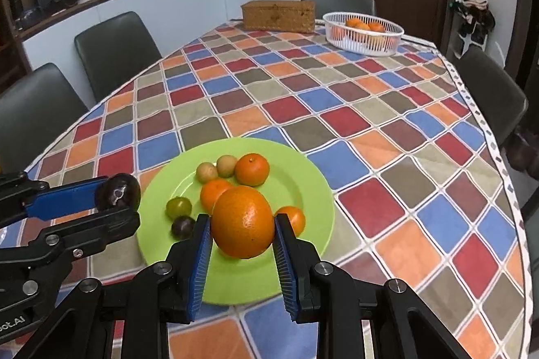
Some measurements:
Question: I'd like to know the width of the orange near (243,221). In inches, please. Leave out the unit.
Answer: 1.1

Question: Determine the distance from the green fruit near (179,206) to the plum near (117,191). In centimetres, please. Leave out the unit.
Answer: 14.7

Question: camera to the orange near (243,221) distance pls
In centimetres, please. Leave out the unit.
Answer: 10.7

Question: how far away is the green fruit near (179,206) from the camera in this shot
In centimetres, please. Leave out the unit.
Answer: 26.8

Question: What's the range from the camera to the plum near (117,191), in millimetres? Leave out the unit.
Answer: 125

